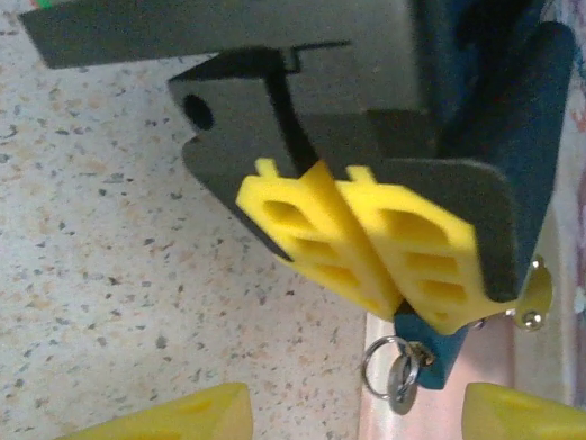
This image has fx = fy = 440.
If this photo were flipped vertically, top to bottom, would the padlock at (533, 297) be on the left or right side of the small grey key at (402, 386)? right
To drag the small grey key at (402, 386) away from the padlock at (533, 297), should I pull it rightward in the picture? no
